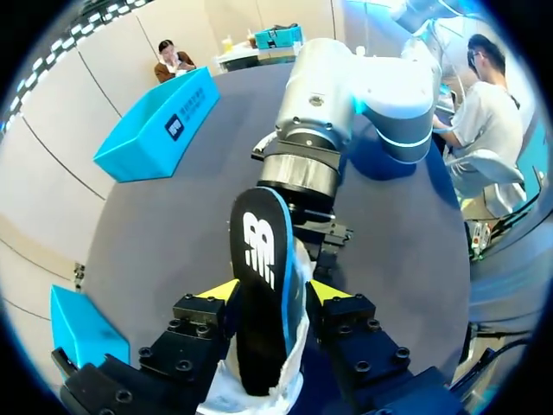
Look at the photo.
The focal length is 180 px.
Seen from the camera, point 428,230 lies at a depth of 22.7 cm.
The dark insole located at 260,251 is at a depth of 13.9 cm.
The distance between the lens and point 260,162 is 35.1 cm.
Relative to the camera, point 163,94 sits at a depth of 50.9 cm.
Point 187,279 and point 337,277 differ in depth, and the closer of them is point 337,277.
The distance from the camera to point 169,188 comes out to 37.1 cm.
